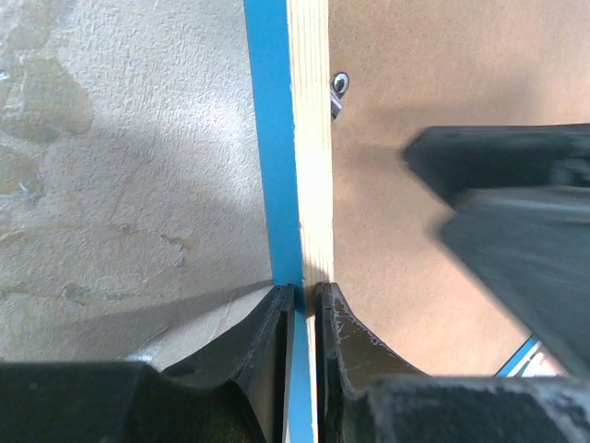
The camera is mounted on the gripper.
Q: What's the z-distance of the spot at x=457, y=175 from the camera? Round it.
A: It's about 5 in away.
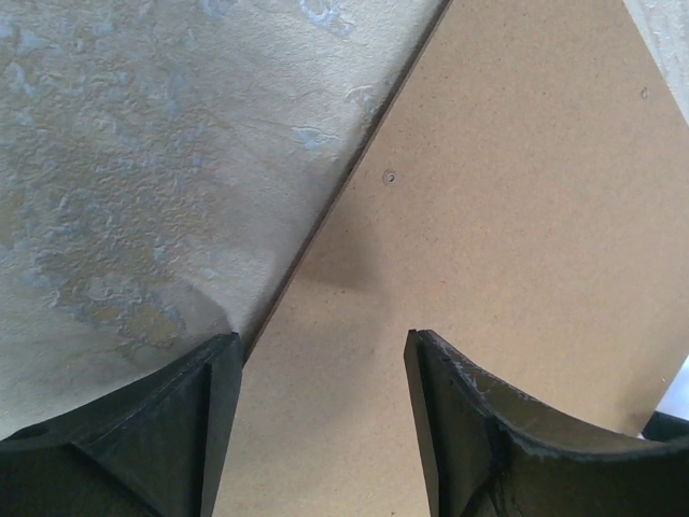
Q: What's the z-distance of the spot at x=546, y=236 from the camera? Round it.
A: It's about 8 in away.
